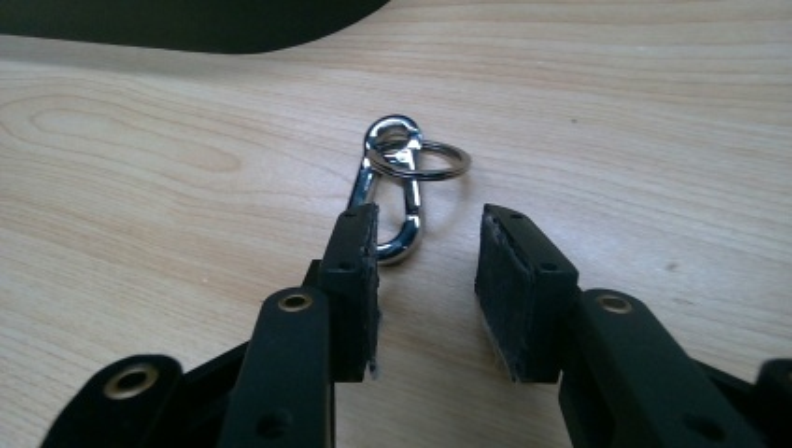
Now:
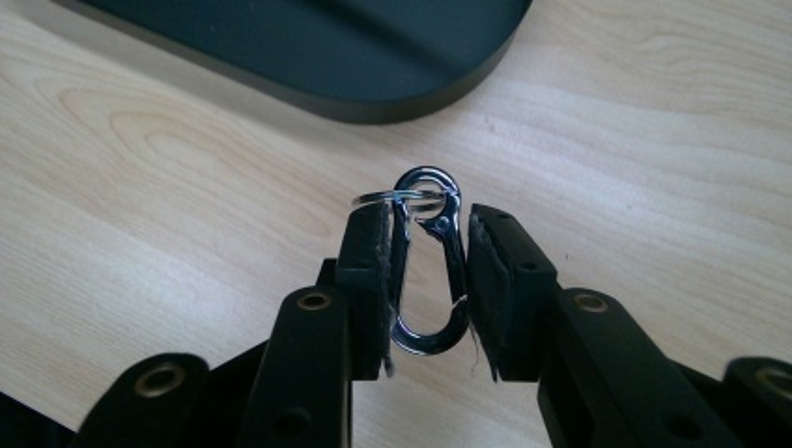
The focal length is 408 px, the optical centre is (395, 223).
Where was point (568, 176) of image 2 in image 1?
[538, 36]
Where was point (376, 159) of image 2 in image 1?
[295, 76]
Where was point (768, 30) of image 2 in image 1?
out of view
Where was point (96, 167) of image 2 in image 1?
out of view
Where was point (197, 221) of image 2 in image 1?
[75, 189]
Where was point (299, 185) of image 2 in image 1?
[203, 123]
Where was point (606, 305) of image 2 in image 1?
on the gripper
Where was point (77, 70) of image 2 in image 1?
out of view
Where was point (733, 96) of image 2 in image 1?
out of view
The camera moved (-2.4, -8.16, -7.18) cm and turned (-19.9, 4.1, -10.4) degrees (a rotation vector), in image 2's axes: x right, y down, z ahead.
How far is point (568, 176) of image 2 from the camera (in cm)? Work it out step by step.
Match in image 1: (538, 36)
Lens distortion: small
Without the rotation = (538, 36) rotated by (19.9, -4.1, 10.4) degrees = (590, -130)
Shift in y = -130 − 176 = -306 px
Pixels from centre = -130 − 223 = -353 px
Depth = (focal length × move down − pixels from centre × move ahead) / shift = (408 × (-8.16) − (-353) × (-7.18)) / (-306) = (-3329.28 − 2534.54) / (-306) = -5863.82 / (-306) = 19.2 cm
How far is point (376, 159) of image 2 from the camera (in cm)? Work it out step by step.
Match in image 1: (295, 76)
Lens distortion: small
Without the rotation = (295, 76) rotated by (19.9, -4.1, 10.4) degrees = (287, -146)
Shift in y = -146 − 159 = -305 px
Pixels from centre = -146 − 223 = -369 px
Depth = (focal length × move down − pixels from centre × move ahead) / shift = (408 × (-8.16) − (-369) × (-7.18)) / (-305) = (-3329.28 − 2649.42) / (-305) = -5978.7 / (-305) = 19.6 cm
